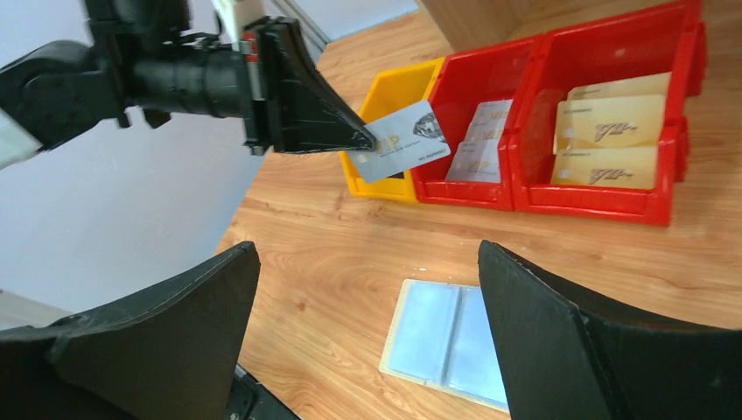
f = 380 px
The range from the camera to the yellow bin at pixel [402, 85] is 534 mm.
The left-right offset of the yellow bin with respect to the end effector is 55 mm right.
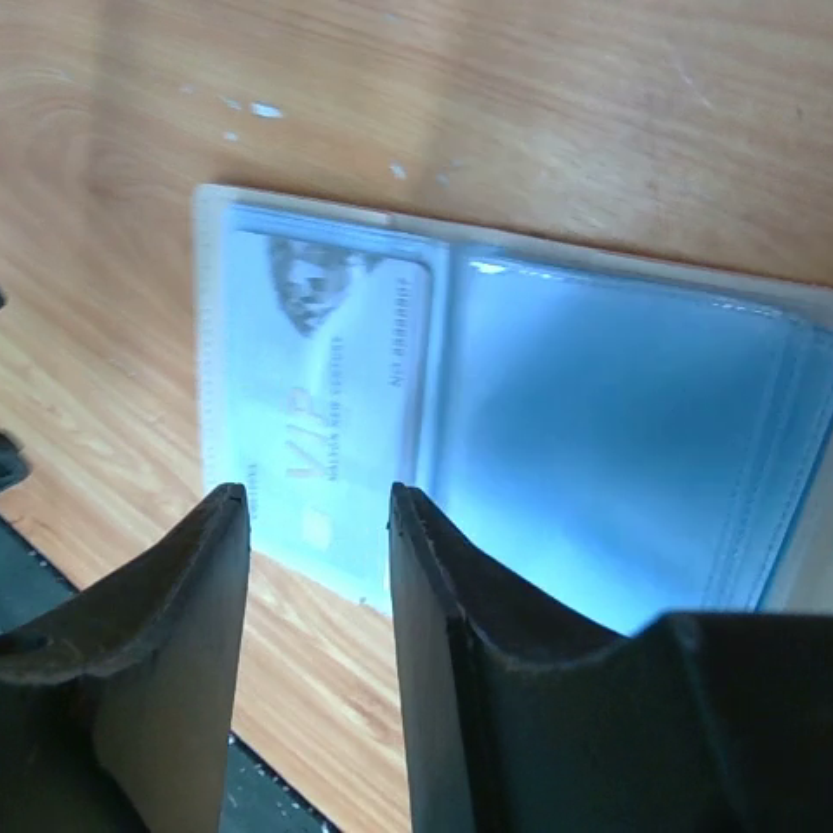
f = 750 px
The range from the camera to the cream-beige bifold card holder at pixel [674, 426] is 135 mm.
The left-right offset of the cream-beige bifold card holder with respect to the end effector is 71 mm right.
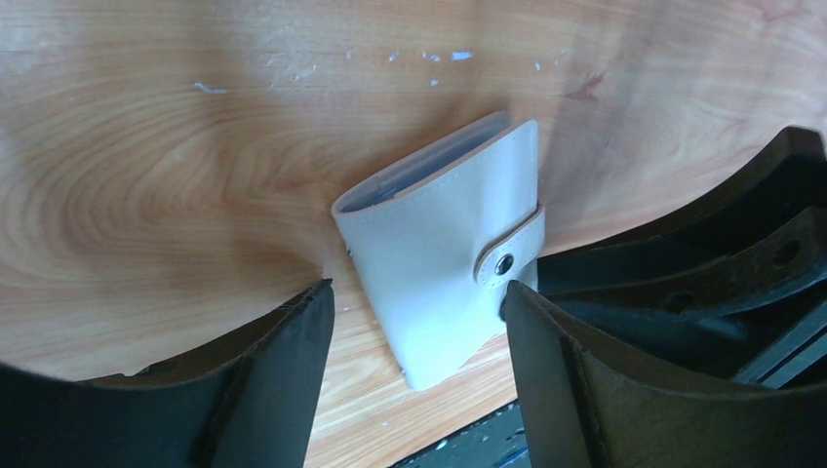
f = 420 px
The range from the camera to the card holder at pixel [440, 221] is 144 mm.
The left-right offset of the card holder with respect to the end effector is 8 mm right.
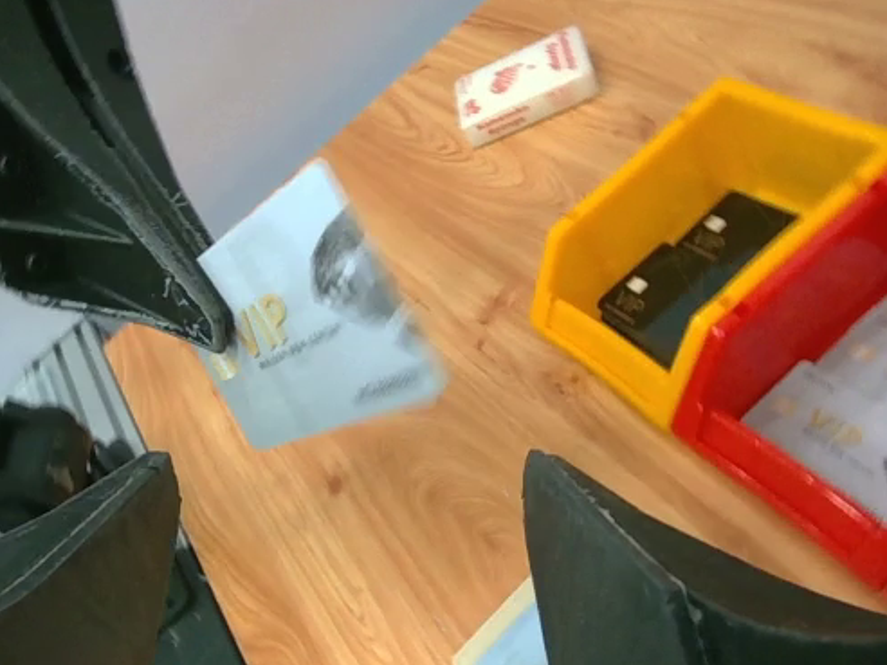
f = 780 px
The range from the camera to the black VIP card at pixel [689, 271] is 476 mm.
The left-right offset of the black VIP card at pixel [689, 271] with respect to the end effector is 215 mm right.
